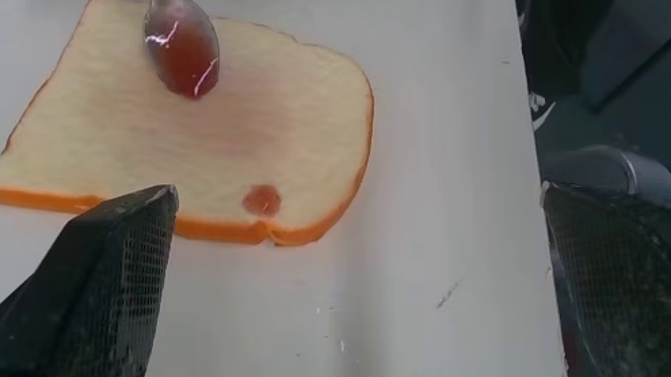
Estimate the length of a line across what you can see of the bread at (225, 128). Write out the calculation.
Real size ≈ 13.4 cm
Edges: (36, 94), (368, 154)
Size in the image = √((368 − 36)² + (154 − 94)²) = 337 px
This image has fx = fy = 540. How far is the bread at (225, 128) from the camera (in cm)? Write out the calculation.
Depth = focal length × real size / size in the image = 540 × 13.4 / 337 = 21.5 cm
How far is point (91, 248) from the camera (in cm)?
6.9
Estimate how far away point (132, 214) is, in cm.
7.9
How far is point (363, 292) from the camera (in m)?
0.194
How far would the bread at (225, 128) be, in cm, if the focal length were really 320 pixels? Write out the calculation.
Depth = focal length × real size / size in the image = 320 × 13.4 / 337 = 12.7 cm
